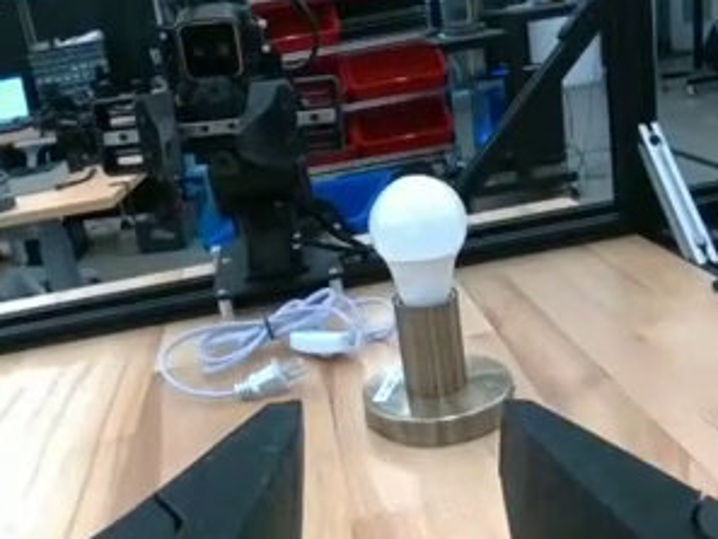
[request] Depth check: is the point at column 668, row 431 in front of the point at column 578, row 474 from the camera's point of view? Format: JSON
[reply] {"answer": false}
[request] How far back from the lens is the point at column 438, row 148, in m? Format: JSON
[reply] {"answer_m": 4.677}
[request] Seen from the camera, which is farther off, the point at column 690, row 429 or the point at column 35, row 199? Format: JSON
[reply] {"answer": "point at column 35, row 199"}
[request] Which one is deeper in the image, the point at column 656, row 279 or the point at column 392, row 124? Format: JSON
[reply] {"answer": "point at column 392, row 124"}
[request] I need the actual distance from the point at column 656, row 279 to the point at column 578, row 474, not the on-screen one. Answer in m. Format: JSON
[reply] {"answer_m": 0.637}
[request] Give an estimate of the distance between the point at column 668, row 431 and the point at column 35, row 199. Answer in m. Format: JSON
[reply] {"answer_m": 1.894}
